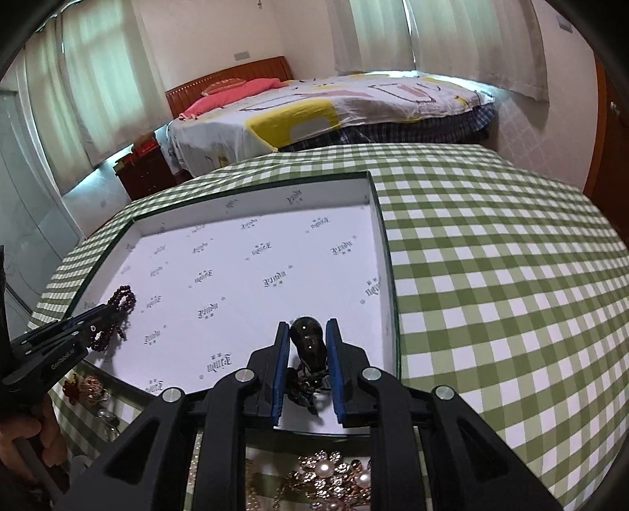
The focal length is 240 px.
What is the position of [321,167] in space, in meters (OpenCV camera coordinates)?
(0.020, -0.137, 0.301)

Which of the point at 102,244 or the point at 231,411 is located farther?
the point at 102,244

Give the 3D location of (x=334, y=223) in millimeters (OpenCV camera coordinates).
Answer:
(26, -43, 219)

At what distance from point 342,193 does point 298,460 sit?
0.223m

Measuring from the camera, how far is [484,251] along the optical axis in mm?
163

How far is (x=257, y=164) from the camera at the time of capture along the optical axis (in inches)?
16.29

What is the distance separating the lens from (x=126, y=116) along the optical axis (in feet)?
4.602

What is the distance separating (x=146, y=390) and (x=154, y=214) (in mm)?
235

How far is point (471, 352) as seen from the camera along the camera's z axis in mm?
114

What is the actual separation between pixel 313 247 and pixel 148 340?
166 millimetres

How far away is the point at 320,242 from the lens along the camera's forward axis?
20.6 cm

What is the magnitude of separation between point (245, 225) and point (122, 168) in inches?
81.63

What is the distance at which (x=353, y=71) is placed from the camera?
4.685ft

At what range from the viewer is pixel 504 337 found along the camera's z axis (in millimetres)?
112

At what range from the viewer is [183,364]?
5.83 inches

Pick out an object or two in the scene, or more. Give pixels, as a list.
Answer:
- shallow white-lined box [377, 220]
- dark cord [309, 346]

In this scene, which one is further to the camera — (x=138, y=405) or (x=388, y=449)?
(x=138, y=405)

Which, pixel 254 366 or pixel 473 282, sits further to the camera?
pixel 473 282
